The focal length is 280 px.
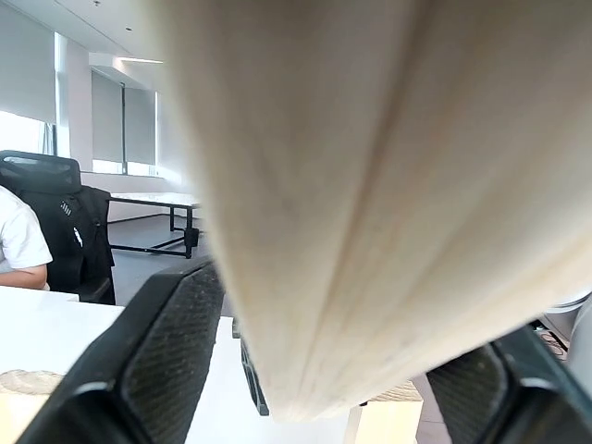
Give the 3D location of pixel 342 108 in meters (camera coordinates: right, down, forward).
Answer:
(0.006, -0.020, 0.043)

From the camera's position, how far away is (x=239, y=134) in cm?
4.5

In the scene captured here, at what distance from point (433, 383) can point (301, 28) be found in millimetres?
88

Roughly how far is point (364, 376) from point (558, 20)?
0.253 ft

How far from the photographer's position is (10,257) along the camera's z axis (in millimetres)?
874

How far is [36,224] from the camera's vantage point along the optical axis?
3.056 feet

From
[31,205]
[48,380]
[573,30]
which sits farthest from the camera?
[31,205]

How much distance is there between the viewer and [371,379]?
0.07 m

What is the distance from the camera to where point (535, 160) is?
0.04 m

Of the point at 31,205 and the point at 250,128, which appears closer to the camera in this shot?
the point at 250,128

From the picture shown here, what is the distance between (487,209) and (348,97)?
0.03 metres

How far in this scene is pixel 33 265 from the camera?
90.6cm

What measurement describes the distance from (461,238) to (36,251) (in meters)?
1.25

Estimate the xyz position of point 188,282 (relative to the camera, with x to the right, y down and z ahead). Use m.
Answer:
(-0.028, 0.010, 0.068)

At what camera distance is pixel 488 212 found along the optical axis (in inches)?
1.78

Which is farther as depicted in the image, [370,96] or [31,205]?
[31,205]

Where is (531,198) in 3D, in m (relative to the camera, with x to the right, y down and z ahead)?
(0.036, -0.007, 0.044)

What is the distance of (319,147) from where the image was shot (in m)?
0.04

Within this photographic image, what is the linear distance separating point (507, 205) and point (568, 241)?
0.046 ft

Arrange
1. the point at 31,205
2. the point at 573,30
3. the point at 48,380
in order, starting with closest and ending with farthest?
the point at 573,30
the point at 48,380
the point at 31,205

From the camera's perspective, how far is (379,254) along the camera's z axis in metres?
0.05
